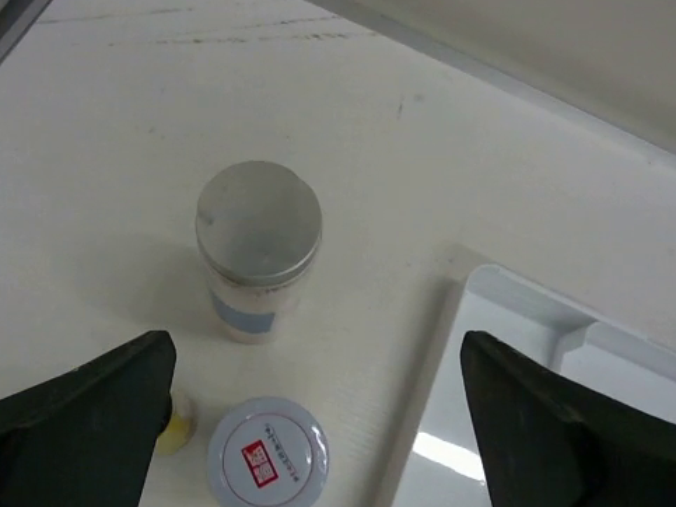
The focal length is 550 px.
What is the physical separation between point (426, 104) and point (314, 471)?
320 millimetres

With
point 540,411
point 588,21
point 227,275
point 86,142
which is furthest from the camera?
point 588,21

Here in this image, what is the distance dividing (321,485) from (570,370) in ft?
0.75

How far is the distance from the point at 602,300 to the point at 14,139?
0.46 metres

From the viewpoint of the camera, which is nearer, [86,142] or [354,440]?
[354,440]

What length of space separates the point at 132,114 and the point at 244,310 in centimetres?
22.2

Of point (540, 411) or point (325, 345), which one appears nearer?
point (540, 411)

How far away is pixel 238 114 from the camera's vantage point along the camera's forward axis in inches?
17.09

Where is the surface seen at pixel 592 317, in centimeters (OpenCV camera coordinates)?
(17.7, 4.4, 37.6)

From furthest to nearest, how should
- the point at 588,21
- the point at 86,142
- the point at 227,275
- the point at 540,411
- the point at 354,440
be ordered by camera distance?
1. the point at 588,21
2. the point at 86,142
3. the point at 354,440
4. the point at 227,275
5. the point at 540,411

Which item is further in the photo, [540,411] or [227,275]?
[227,275]

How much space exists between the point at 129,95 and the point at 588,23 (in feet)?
1.19

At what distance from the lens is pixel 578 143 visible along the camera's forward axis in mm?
479

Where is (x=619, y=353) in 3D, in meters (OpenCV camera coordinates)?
(0.212, 0.076, 0.408)

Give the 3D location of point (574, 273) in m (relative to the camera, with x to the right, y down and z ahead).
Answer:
(0.188, 0.016, 0.433)

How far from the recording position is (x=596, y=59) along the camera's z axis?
0.46 meters

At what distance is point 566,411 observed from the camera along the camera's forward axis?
0.286 feet

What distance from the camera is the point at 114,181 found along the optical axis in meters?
0.40

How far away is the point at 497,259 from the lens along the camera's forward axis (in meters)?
0.43

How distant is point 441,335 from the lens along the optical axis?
378 millimetres

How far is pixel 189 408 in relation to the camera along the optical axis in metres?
0.34

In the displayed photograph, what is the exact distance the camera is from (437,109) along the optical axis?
1.531ft

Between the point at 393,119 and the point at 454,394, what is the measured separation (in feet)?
0.74
